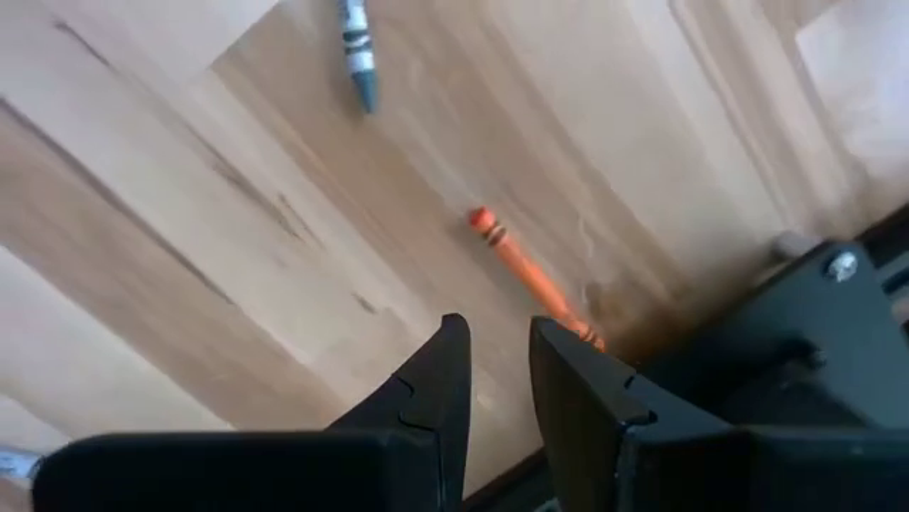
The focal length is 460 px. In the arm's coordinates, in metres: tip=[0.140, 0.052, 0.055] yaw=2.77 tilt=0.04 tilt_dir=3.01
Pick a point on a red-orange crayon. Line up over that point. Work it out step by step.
Red-orange crayon: at (544, 290)
Spot straight below the gripper: (484, 241)
Offset right in the image ≈ 0.024 m
Offset up in the image ≈ -0.020 m
Image right, in the arm's axes = (cos(yaw), sin(yaw)) = (cos(2.77), sin(2.77)) = (-0.932, 0.363)
Image up, in the arm's axes = (-sin(yaw), cos(yaw)) = (-0.363, -0.932)
Move = offset right × image right + offset up × image up = 0.024 × (-0.932, 0.363) + (-0.020) × (-0.363, -0.932) = (-0.015, 0.027) m
Target = tip + move = (0.140, 0.052) + (-0.015, 0.027) = (0.125, 0.079) m
Distance to move = √((-0.015)² + 0.027²) = 0.031 m
Lined up before the move (within 0.02 m)? 0.031 ≥ 0.02, so no
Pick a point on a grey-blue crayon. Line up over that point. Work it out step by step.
Grey-blue crayon: at (358, 41)
Spot straight below the gripper: (484, 241)
Offset right in the image ≈ -0.040 m
Offset up in the image ≈ 0.068 m
Image right, in the arm's axes = (cos(yaw), sin(yaw)) = (cos(2.77), sin(2.77)) = (-0.932, 0.363)
Image up, in the arm's axes = (-sin(yaw), cos(yaw)) = (-0.363, -0.932)
Move = offset right × image right + offset up × image up = -0.040 × (-0.932, 0.363) + 0.068 × (-0.363, -0.932) = (0.013, -0.078) m
Target = tip + move = (0.140, 0.052) + (0.013, -0.078) = (0.153, -0.026) m
Distance to move = √(0.013² + (-0.078)²) = 0.079 m
Lined up before the move (within 0.02 m)? 0.079 ≥ 0.02, so no
